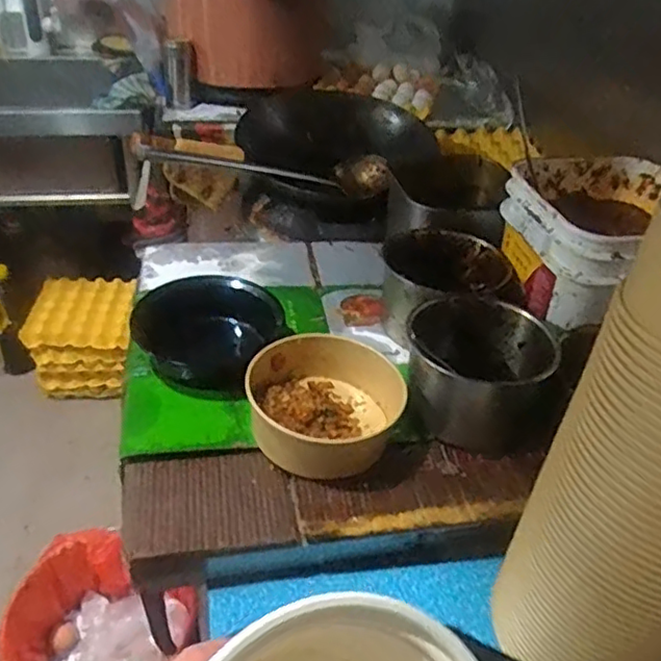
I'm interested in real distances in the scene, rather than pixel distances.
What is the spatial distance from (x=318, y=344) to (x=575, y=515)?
34.1 centimetres

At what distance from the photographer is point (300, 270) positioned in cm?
96.7

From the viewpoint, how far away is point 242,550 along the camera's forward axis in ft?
1.927

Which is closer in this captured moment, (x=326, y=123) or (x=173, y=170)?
(x=173, y=170)

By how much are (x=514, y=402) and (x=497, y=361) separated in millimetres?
99

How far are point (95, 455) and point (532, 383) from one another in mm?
1436

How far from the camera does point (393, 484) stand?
648mm

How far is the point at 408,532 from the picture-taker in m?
0.616

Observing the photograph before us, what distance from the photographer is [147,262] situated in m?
0.942

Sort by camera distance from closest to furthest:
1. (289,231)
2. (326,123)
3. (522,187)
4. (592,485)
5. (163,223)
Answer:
(592,485) < (522,187) < (289,231) < (326,123) < (163,223)

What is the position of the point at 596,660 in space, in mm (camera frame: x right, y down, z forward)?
(197, 244, 485)

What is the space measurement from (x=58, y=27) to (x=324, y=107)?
955mm

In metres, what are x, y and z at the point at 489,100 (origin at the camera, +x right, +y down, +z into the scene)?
(0.426, -0.616, 1.758)

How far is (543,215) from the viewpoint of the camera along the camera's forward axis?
717 millimetres

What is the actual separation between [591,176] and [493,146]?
0.769m

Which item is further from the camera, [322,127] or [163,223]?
[163,223]

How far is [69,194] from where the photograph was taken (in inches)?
65.63

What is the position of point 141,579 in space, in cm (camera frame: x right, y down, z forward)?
(-16.8, 22.0, 57.6)

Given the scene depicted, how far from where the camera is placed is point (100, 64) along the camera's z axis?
188.0 centimetres

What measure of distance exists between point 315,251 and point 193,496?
0.498 m

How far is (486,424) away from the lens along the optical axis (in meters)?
0.678

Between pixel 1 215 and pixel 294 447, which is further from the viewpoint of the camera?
pixel 1 215

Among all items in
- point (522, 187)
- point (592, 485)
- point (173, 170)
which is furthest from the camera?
point (173, 170)
